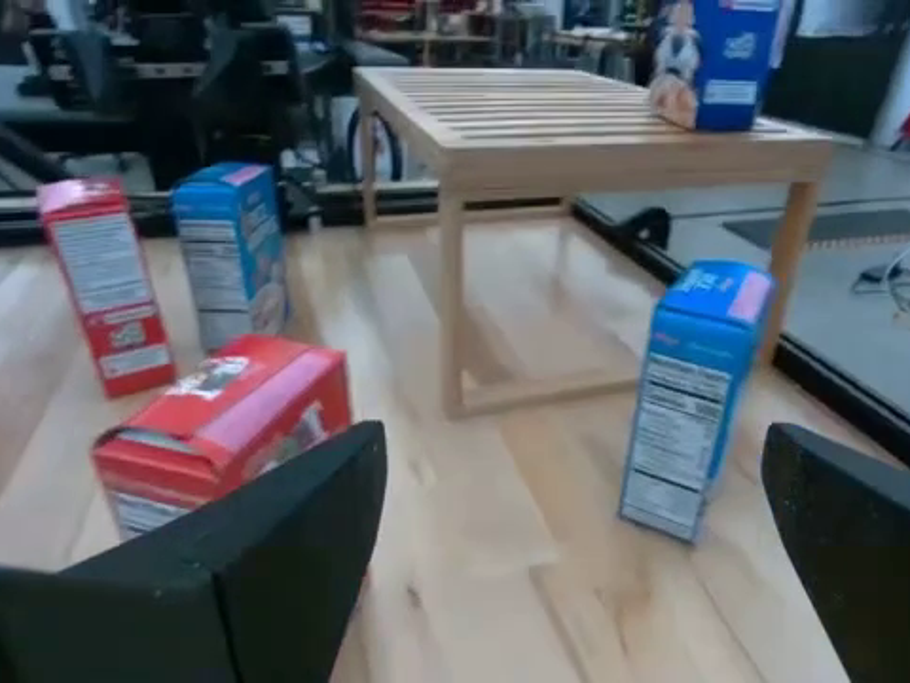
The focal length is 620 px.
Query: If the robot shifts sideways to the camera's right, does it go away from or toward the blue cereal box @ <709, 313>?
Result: Toward
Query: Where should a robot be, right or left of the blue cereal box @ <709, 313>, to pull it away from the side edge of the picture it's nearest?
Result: Left
